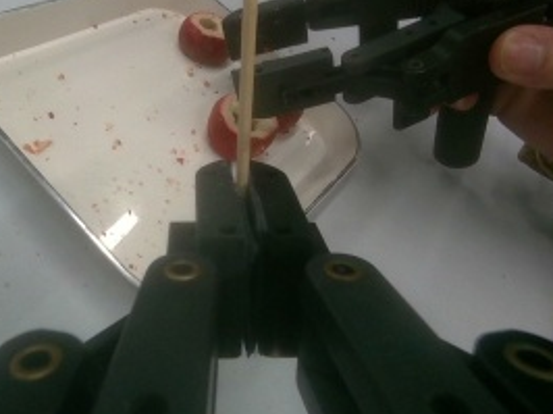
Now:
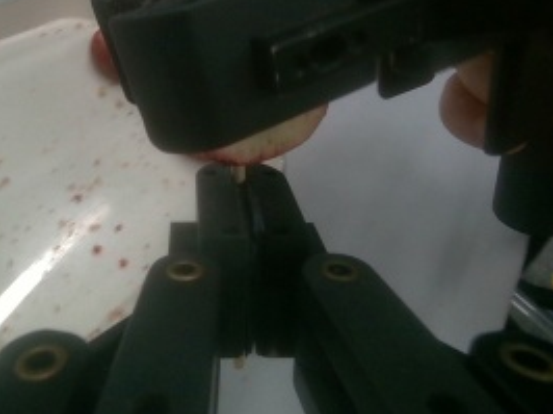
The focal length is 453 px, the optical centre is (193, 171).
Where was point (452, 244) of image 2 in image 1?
[507, 224]
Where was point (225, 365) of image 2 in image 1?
hidden
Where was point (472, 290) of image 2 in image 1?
[530, 265]
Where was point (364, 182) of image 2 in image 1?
[424, 164]
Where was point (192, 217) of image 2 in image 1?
hidden
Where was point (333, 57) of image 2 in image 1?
moved
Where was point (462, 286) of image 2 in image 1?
[520, 261]
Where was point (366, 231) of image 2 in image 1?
[429, 207]
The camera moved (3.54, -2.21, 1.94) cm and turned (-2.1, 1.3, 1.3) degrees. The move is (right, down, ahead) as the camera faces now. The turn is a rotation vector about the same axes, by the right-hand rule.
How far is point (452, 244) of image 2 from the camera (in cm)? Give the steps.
Same point in image 1: (507, 224)
Lens distortion: small
Without the rotation = (507, 224) rotated by (2.1, -1.3, -1.3) degrees = (492, 200)
Shift in y = 200 - 244 = -44 px
Pixels from centre = 200 - 171 = 29 px
Depth = (focal length · move down - pixels from centre · move ahead) / shift = (453 · (-2.21) - 29 · 1.94) / (-44) = (-1001.13 - 56.26) / (-44) = -1057.39 / (-44) = 24.0 cm
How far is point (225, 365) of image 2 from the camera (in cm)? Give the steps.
Same point in image 1: hidden, so can't triangulate
Estimated depth ≈ 16.4 cm
